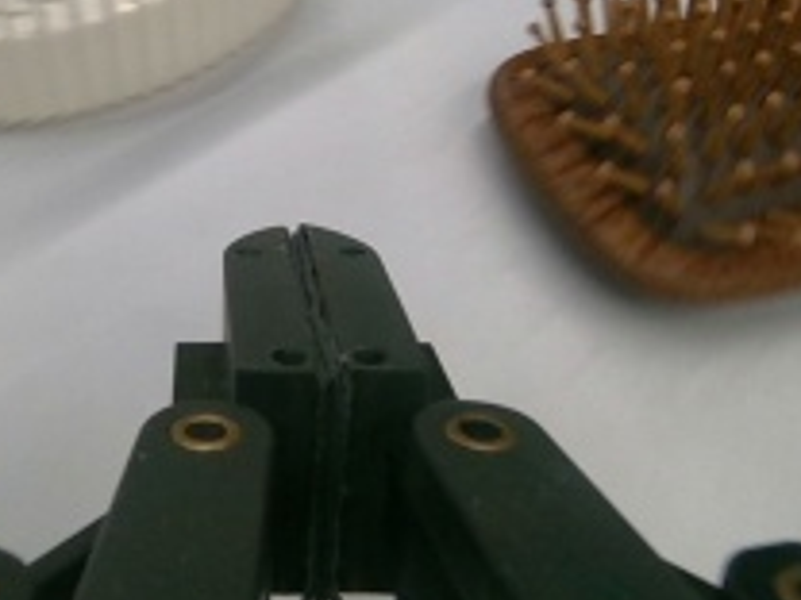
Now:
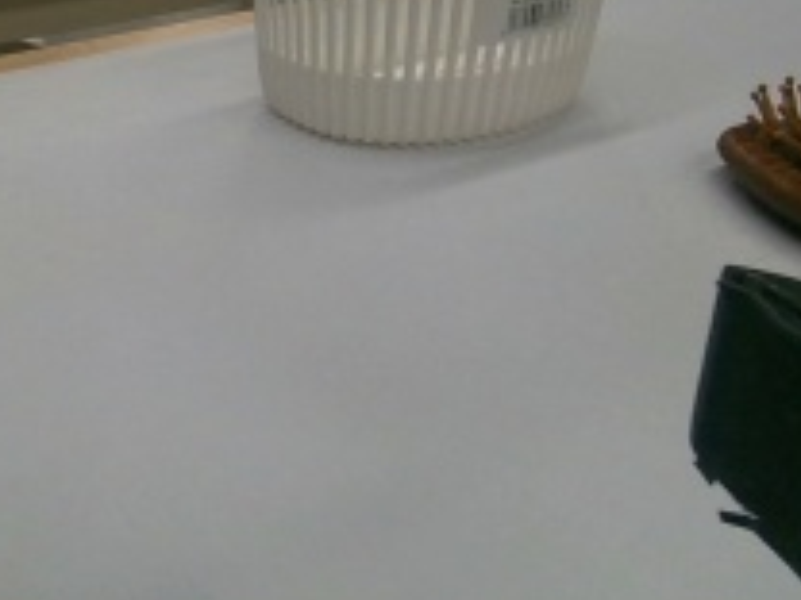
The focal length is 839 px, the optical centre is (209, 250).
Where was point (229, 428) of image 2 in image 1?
out of view
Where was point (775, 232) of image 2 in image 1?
[562, 264]
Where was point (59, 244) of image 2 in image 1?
out of view
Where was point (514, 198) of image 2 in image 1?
[192, 224]
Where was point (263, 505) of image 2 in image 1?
out of view
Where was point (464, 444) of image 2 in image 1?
out of view
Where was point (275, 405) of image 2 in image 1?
out of view
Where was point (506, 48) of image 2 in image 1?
out of view
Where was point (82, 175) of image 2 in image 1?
out of view
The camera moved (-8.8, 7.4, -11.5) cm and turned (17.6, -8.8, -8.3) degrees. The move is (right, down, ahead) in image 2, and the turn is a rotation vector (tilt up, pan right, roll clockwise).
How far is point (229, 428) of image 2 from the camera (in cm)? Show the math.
In image 1: out of view, so can't triangulate
Depth by eye: about 20.8 cm
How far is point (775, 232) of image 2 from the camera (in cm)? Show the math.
In image 1: (562, 264)
Lens distortion: small
With the camera's turn undone = (562, 264) rotated by (-17.6, 8.8, 8.3) degrees = (730, 615)
Shift in y = 615 - 232 = 383 px
Pixels from centre = 615 - 250 = 365 px
Depth = (focal length * move down - pixels from centre * move ahead) / shift = (839 * 7.4 - 365 * (-11.5)) / 383 = (6208.6 - (-4197.5)) / 383 = 10406.1 / 383 = 27.2 cm
